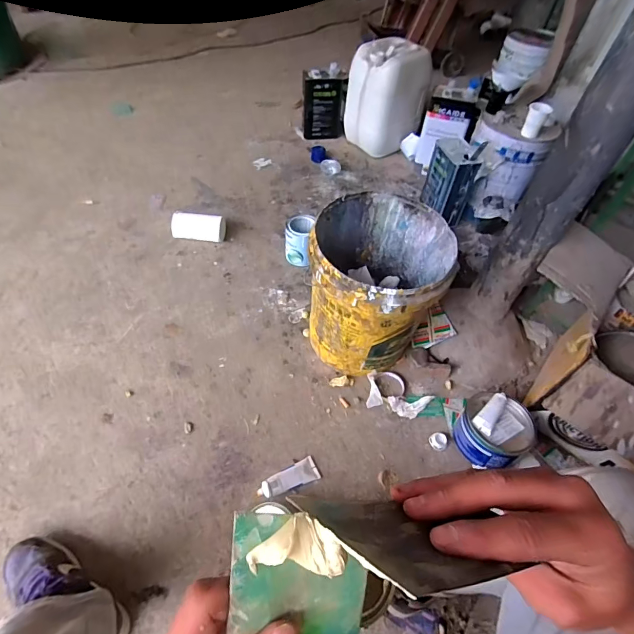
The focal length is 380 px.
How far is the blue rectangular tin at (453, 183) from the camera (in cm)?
133.1
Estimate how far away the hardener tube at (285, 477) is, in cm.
82.8
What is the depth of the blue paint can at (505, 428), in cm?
87.7
